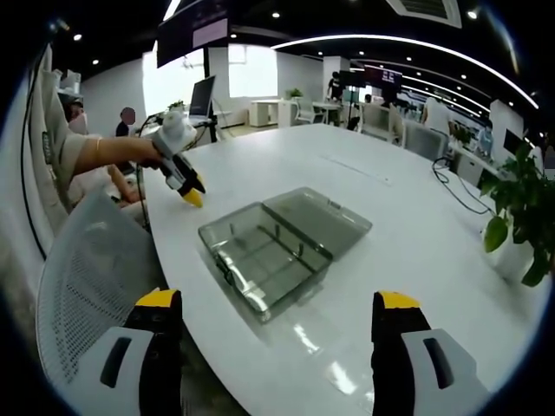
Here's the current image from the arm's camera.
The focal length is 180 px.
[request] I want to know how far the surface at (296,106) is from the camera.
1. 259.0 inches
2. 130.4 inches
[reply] 2
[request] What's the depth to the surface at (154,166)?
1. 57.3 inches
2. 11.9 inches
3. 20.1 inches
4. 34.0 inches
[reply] 2
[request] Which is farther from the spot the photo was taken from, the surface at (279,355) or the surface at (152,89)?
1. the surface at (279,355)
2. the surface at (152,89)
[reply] 2
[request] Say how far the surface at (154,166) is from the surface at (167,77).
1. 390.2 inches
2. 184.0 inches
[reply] 2
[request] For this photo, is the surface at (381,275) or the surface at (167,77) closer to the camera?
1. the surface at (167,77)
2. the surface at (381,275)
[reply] 2
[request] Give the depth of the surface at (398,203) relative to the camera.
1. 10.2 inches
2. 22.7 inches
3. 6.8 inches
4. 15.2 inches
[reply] 4
